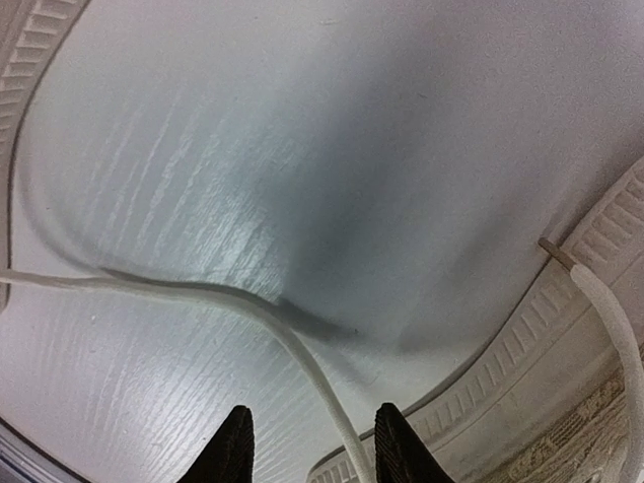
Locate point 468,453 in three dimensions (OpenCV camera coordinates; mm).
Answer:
(45, 65, 87)

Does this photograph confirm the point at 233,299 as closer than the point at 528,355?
No

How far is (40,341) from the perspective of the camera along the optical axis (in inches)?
4.86

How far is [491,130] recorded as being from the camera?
83 mm

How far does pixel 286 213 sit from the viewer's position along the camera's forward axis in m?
0.095

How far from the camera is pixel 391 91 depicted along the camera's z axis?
3.17 inches

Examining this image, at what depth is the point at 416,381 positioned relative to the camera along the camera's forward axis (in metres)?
0.118

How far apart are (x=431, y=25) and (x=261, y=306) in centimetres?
9.4

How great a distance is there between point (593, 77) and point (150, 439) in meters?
0.236

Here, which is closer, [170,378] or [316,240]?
[316,240]

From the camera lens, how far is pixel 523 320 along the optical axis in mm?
94

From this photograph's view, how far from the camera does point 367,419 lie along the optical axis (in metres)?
0.128

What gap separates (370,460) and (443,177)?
0.110m

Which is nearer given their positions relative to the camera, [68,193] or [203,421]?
[68,193]

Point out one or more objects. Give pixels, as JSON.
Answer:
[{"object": "strand", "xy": [312, 370]}]

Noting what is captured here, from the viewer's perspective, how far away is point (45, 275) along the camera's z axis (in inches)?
4.25

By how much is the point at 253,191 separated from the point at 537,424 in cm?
10.0

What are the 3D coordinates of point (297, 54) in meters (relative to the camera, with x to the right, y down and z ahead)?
(-0.006, -0.046, 0.078)
